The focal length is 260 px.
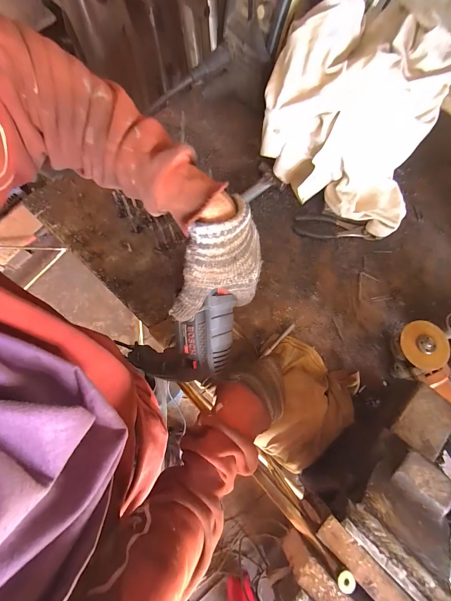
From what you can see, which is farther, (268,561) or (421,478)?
(268,561)

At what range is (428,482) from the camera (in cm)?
26.1

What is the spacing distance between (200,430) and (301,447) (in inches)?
7.16

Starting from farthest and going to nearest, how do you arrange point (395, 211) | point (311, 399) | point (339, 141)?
point (395, 211) → point (339, 141) → point (311, 399)

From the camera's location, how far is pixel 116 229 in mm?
550

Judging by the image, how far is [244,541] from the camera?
1.057 meters

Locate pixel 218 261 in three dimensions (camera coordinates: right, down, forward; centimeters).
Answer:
(-0.6, -4.2, 29.0)

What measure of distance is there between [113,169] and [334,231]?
450 millimetres

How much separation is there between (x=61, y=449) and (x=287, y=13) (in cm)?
68.8

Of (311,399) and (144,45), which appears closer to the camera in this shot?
(311,399)

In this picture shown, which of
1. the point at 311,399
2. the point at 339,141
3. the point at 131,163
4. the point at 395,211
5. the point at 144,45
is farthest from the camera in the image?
the point at 144,45

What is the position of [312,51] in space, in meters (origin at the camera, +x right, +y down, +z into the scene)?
(0.141, -0.397, 0.428)

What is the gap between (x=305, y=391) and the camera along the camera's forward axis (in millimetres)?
408

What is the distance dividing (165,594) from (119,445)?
0.120 m

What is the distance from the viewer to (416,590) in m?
0.210

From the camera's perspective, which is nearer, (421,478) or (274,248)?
(421,478)

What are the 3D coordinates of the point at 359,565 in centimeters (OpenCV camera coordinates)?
(12.4, 24.3, 22.2)

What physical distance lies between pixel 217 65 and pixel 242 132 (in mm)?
122

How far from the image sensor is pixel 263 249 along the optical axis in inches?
21.58

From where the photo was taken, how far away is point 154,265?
1.760ft

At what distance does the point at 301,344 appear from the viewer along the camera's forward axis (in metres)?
0.479

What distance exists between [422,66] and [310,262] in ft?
1.206

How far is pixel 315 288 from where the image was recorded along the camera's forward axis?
0.524 meters
